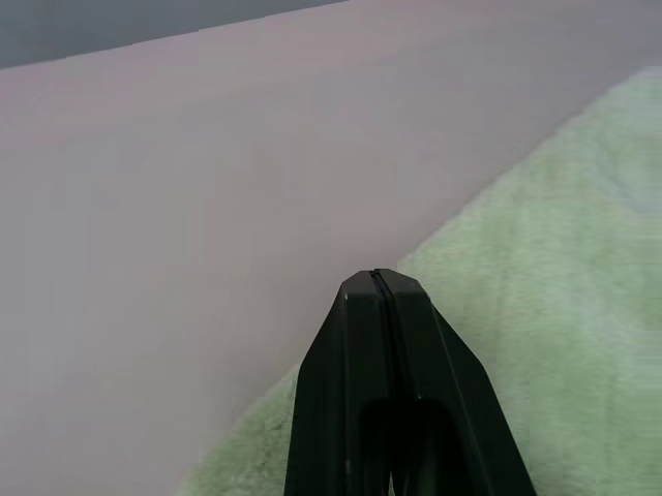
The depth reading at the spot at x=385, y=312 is 7.3 cm.
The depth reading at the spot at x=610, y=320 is 10.2 cm.
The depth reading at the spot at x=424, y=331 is 6.7 cm.
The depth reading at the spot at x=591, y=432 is 8.6 cm.
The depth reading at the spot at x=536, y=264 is 11.2 cm.
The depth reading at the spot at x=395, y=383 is 6.3 cm.
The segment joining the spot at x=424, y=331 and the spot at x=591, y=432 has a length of 5.1 cm.
